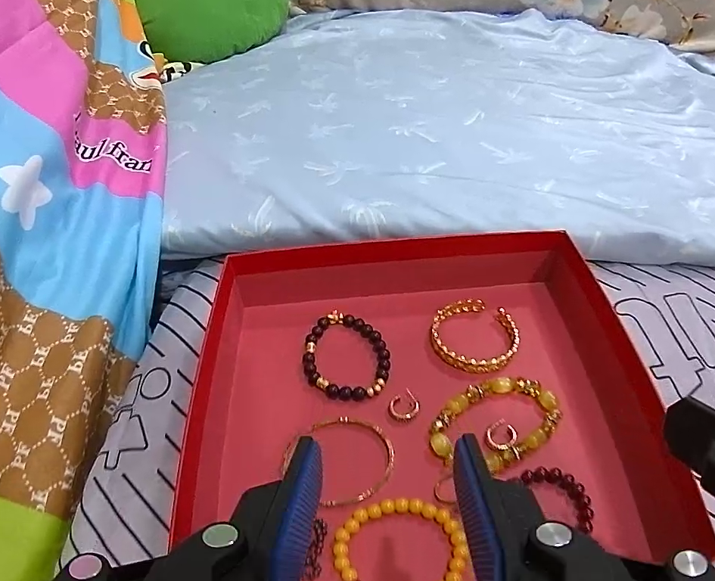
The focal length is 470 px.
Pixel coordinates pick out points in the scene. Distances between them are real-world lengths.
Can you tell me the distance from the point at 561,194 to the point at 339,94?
0.324 m

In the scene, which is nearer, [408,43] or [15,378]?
[15,378]

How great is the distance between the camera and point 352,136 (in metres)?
0.460

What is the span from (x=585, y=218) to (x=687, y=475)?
0.761 ft

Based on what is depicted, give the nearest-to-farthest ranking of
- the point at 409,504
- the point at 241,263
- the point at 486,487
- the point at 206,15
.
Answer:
the point at 486,487 → the point at 409,504 → the point at 241,263 → the point at 206,15

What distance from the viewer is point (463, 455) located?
4.25 inches

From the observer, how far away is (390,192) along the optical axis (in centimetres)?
37.4

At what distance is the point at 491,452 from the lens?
241 millimetres

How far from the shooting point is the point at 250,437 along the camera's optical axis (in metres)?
0.262

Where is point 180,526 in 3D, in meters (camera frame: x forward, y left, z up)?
(0.180, 0.082, -0.104)

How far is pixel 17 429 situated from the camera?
24.0 cm

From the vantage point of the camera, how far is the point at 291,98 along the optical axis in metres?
0.563

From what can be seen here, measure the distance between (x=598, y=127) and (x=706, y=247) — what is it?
22.3 centimetres

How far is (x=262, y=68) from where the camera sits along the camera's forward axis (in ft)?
2.260

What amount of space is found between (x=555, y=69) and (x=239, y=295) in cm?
65.2

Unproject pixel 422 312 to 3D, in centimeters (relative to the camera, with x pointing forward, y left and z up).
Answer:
(32.7, -4.6, -1.5)

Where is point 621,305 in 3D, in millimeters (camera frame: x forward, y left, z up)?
(319, -203, -8)

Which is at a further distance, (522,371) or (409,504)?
(522,371)

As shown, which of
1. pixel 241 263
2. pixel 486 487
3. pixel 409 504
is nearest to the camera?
pixel 486 487

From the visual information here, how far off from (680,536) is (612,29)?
44.59 inches

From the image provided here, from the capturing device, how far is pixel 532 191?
37.4 cm

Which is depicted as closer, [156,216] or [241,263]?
[241,263]
